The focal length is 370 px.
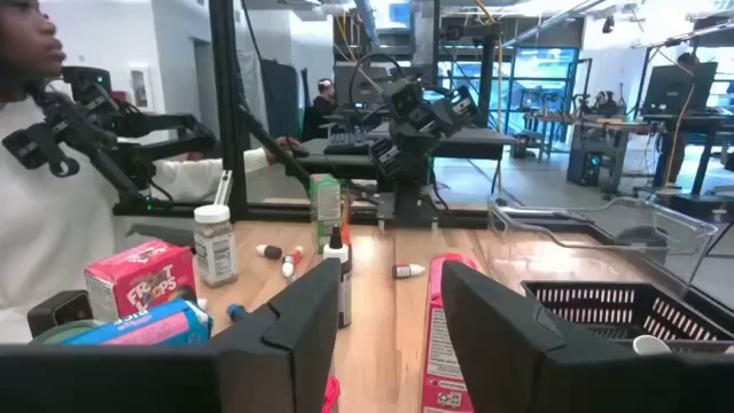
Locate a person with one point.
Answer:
(28, 172)

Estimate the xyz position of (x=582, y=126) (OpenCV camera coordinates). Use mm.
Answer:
(2721, -1023, 4616)

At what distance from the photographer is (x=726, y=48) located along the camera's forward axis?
13.205 feet

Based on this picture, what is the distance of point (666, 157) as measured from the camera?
375.7cm

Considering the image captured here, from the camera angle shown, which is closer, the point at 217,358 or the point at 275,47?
the point at 217,358

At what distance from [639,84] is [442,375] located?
5.32 metres

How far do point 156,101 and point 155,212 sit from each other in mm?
4474

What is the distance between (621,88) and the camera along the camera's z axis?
4.47m

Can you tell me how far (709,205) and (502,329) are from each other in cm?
466.7

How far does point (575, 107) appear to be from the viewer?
4.67 metres

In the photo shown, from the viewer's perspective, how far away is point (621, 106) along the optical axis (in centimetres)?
439.2

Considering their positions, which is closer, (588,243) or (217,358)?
(217,358)

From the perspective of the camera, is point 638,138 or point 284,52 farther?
point 284,52

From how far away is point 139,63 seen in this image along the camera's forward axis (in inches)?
167.53

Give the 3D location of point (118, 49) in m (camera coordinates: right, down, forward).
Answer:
(-2.713, -1.752, 4.065)

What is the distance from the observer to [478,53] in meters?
1.46

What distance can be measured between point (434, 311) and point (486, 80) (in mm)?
1377

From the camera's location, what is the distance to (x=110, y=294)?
291 mm
